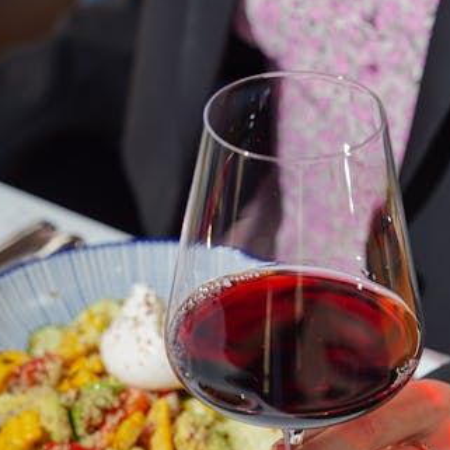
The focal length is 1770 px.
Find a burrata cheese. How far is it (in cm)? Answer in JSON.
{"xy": [139, 344], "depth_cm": 81.3}
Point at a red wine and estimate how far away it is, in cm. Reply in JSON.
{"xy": [295, 345], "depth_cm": 65.3}
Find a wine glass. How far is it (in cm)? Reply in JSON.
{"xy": [295, 346], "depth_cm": 65.3}
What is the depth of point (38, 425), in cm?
77.9
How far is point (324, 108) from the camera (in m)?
0.685
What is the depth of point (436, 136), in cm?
100.7
